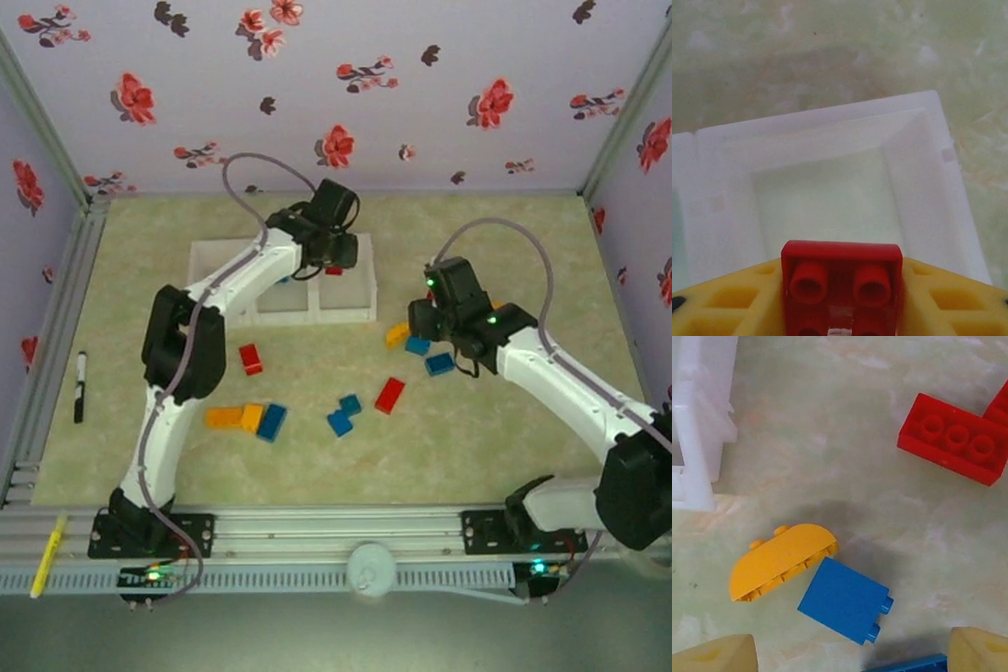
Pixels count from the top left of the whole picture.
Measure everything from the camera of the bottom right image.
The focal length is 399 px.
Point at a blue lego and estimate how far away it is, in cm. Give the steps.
Location: (845, 598)
Opposite edges: (810, 583), (878, 618)
Span in the image = sqrt((878 - 810)^2 + (618 - 583)^2) = 76 px
Physical span ≈ 4.0 cm
Depth = focal length * physical span / span in the image = 399 * 4.0 / 76 = 21.0 cm
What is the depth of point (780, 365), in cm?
28.3
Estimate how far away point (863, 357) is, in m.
0.281
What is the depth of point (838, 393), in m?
0.275
